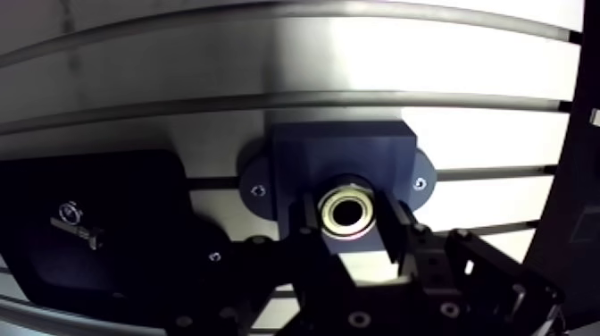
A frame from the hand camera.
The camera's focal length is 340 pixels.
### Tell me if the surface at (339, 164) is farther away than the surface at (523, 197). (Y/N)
N.

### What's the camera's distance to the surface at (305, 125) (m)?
0.182

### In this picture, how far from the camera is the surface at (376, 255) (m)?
0.234

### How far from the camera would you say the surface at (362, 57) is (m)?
0.172

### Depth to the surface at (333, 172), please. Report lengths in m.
0.177

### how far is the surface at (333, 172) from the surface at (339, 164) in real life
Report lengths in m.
0.006

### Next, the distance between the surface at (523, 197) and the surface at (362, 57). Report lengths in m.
0.164

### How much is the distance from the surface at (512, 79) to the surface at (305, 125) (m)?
0.134

